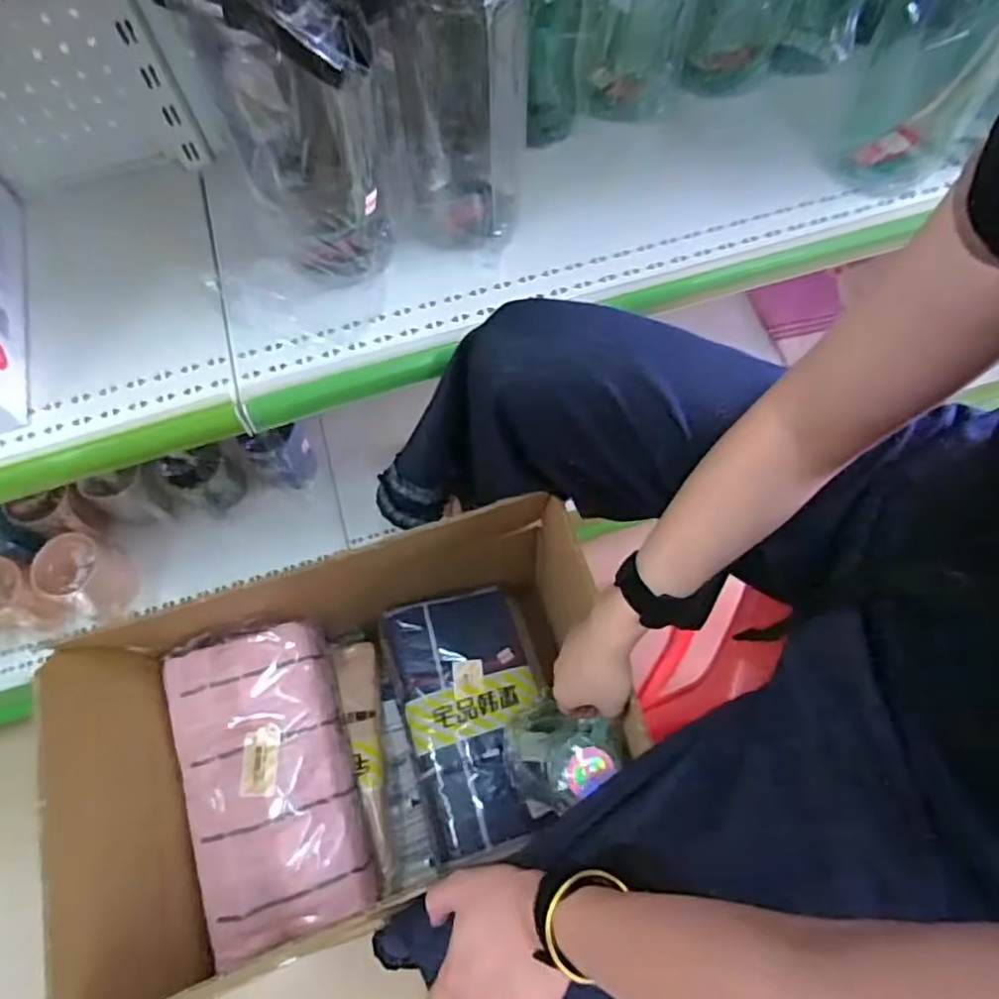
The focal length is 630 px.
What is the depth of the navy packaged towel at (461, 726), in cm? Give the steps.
Edges: (429, 601), (496, 856)
True size ~ 35.9 cm
Size in the image = sqrt((496 - 429)**2 + (856 - 601)**2) = 264 px
Distance = focal length * true size / size in the image = 630 * 35.9 / 264 = 85.7 cm
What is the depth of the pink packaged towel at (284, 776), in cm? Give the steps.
Edges: (241, 632), (299, 935)
True size ~ 36.1 cm
Size in the image = sqrt((299 - 241)**2 + (935 - 632)**2) = 309 px
Distance = focal length * true size / size in the image = 630 * 36.1 / 309 = 73.6 cm
